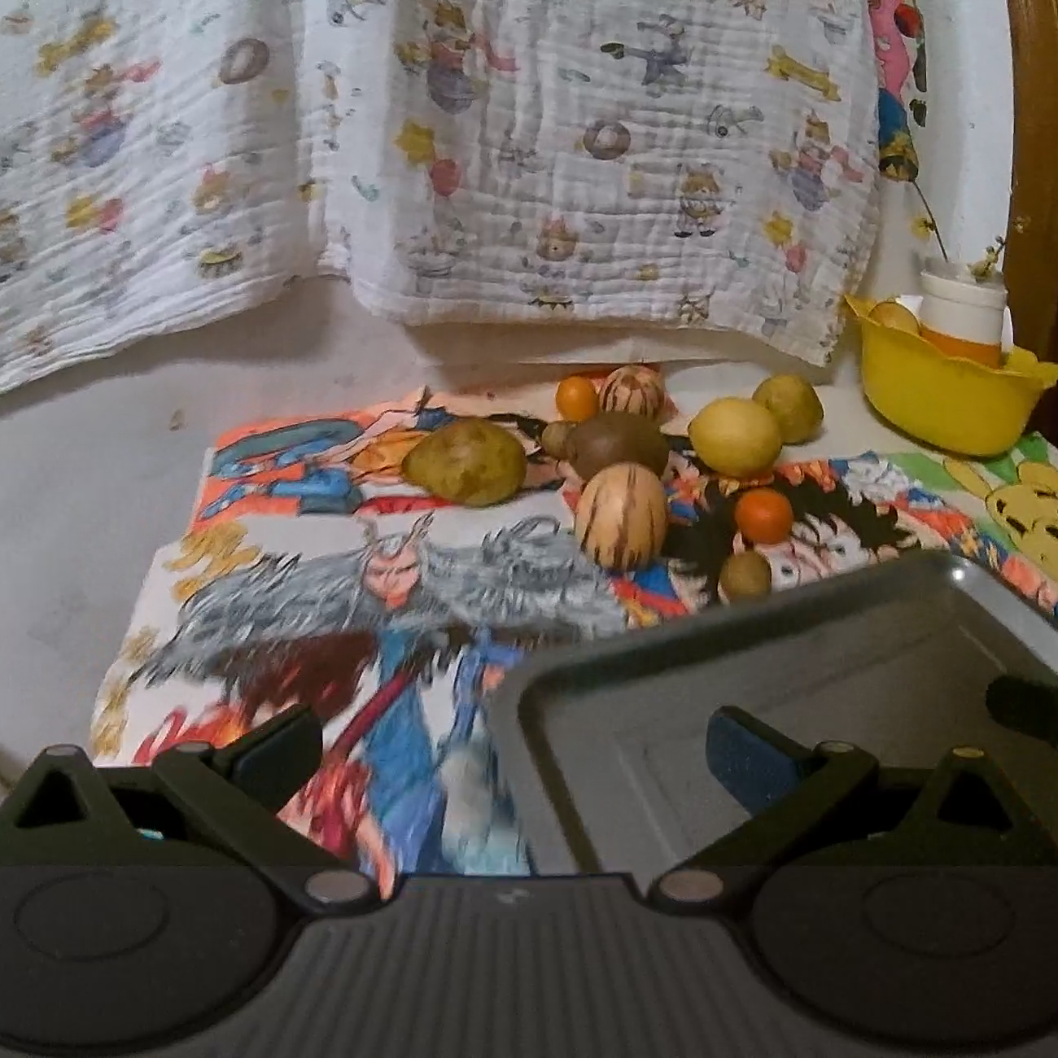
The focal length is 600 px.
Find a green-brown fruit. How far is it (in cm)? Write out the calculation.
Pixel: (469, 461)
Opposite edges: (423, 439), (519, 487)
Size in the image = sqrt((519 - 423)^2 + (487 - 439)^2) = 107 px
Actual size: about 6.3 cm
Depth = focal length * actual size / size in the image = 600 * 6.3 / 107 = 35.3 cm
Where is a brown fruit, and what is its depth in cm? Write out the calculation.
Pixel: (619, 531)
Opposite edges: (616, 570), (627, 462)
Size in the image = sqrt((627 - 616)^2 + (570 - 462)^2) = 109 px
Actual size: about 5.4 cm
Depth = focal length * actual size / size in the image = 600 * 5.4 / 109 = 29.7 cm
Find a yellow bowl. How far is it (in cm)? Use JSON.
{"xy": [958, 405], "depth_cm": 37.9}
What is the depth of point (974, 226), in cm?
43.3
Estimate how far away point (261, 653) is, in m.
0.253
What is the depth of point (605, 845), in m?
0.190
